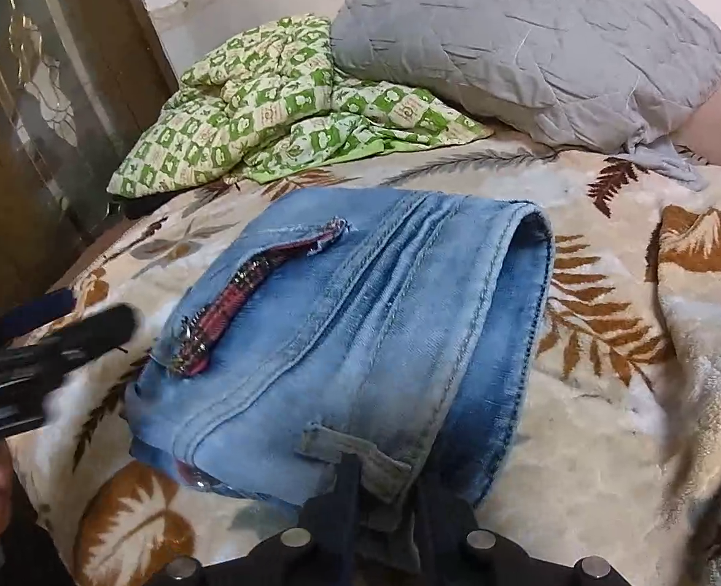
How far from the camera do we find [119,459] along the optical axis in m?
0.21

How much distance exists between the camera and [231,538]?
152 mm

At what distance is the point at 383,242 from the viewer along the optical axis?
0.18 meters

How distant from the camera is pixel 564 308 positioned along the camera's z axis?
0.701ft

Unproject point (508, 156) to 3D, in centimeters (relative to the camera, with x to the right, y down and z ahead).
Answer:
(16.8, -16.8, 40.1)

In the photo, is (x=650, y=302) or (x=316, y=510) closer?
(x=316, y=510)

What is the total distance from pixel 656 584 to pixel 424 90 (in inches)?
22.21

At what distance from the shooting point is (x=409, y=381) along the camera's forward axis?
0.13 m

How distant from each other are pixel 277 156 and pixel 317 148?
0.06 m

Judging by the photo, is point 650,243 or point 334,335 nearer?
point 334,335

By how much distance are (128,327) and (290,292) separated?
0.261ft

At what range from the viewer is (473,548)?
6.2 centimetres

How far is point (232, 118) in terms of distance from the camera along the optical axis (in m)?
0.54

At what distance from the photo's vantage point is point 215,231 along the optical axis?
0.44 meters

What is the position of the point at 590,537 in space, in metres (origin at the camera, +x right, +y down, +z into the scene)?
(0.096, 0.097, 0.110)

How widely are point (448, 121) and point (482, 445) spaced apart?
0.45 metres

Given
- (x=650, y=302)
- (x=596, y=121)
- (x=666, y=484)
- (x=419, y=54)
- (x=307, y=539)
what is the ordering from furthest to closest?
1. (x=419, y=54)
2. (x=596, y=121)
3. (x=650, y=302)
4. (x=666, y=484)
5. (x=307, y=539)

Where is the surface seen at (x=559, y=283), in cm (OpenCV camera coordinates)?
(13.4, -1.1, 23.1)

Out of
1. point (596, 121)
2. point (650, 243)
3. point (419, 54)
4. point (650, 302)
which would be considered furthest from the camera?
point (419, 54)

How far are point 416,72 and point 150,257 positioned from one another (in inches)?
16.95

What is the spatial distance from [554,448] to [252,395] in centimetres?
13.9

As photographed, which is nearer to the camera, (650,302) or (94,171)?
(650,302)

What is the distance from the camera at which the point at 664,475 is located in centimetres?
11.5
